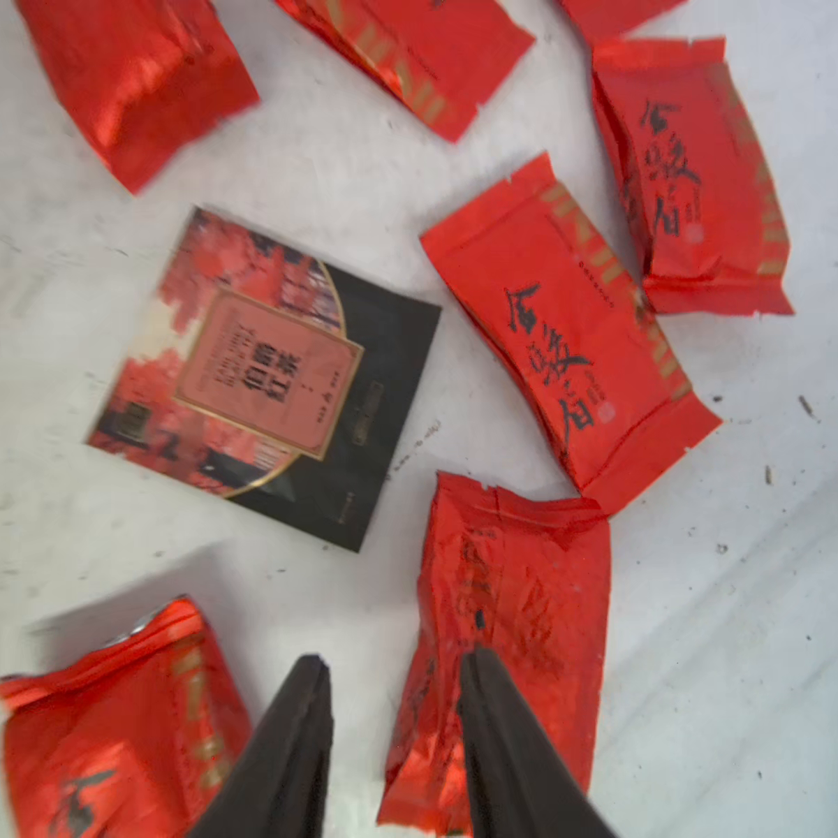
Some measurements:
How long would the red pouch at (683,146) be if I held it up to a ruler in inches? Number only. 4.1
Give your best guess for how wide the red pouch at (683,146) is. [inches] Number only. 2.0
